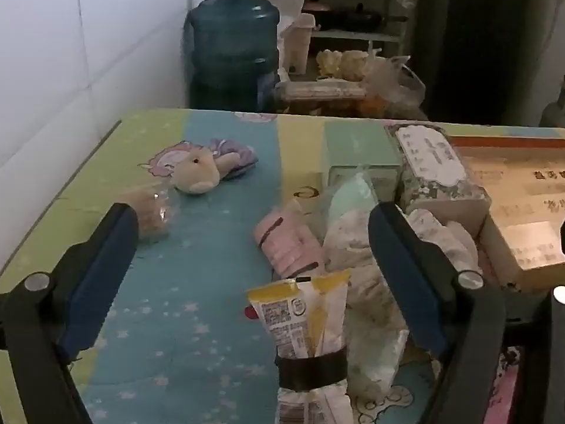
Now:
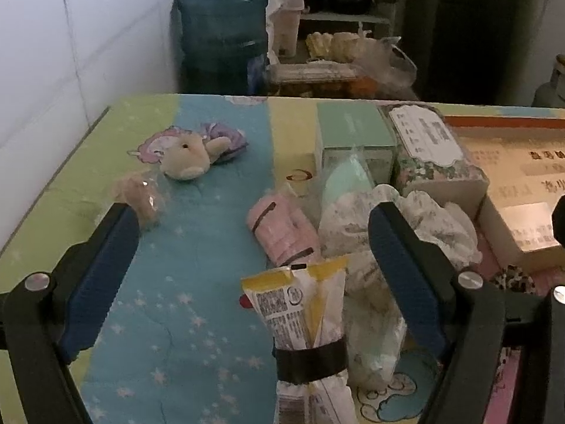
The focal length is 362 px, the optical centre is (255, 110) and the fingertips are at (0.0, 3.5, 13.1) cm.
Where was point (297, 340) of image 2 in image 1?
[300, 349]
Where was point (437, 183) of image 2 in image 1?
[440, 202]
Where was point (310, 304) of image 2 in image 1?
[312, 315]
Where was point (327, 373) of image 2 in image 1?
[327, 382]
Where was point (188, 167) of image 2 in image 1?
[198, 181]
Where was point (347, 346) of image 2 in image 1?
[347, 357]
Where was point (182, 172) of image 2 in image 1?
[192, 186]
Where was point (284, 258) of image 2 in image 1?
[290, 271]
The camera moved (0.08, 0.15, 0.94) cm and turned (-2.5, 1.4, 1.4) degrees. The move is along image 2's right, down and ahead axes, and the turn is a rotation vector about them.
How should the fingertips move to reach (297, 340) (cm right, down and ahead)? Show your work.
Same point in image 1: (300, 349)
Lens distortion: too large to triangulate
Depth ~ 15.9 cm
Right of the camera ~ 2.2 cm
Down from the camera ~ 11.9 cm
From the fingertips = (right, down, depth) - fingertips = (2.2, 11.9, 15.9) - (0.0, 3.5, 13.1) = (2.2, 8.4, 2.8) cm
Would closing now pinch that exact spot? no
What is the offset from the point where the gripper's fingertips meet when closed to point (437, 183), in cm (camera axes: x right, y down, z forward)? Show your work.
Same point in image 1: (440, 202)
Lens distortion: too large to triangulate
Depth ~ 26.4 cm
Right of the camera ~ 14.9 cm
Down from the camera ~ 5.9 cm
From the fingertips = (right, down, depth) - fingertips = (14.9, 5.9, 26.4) - (0.0, 3.5, 13.1) = (14.9, 2.4, 13.3) cm
Would closing now pinch that exact spot? no
